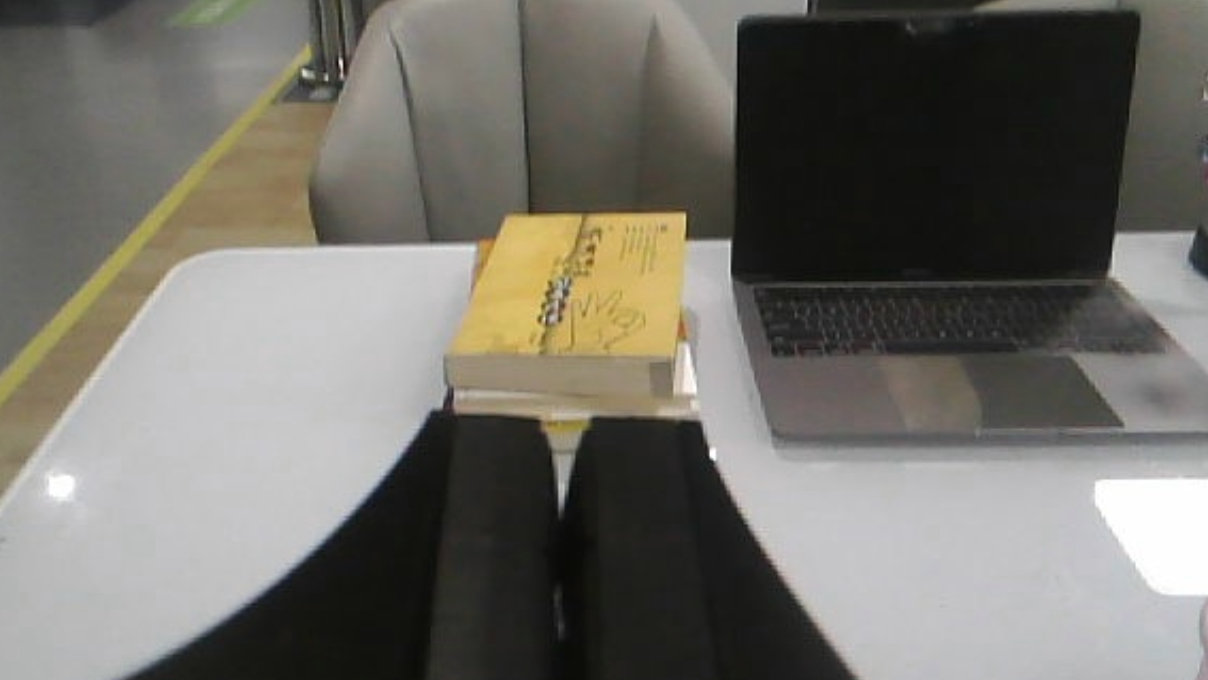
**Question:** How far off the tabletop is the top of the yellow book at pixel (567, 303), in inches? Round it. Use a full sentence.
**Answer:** Measured up from the tabletop, the highest point of the yellow book at pixel (567, 303) is at 3 inches.

